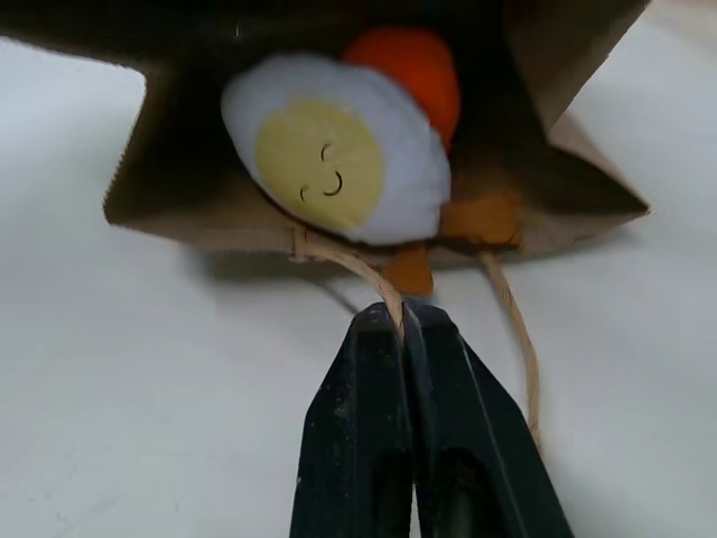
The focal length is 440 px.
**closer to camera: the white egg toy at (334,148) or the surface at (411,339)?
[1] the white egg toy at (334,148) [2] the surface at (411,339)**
2

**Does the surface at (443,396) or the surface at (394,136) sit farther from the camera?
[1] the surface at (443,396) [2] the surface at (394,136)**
2

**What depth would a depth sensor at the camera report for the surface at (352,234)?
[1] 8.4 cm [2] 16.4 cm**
2

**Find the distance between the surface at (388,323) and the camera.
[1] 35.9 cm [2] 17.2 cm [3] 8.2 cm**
3

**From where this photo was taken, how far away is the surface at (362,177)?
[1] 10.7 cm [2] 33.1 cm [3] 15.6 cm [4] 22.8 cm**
3

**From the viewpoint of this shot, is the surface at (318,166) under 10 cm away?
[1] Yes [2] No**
2

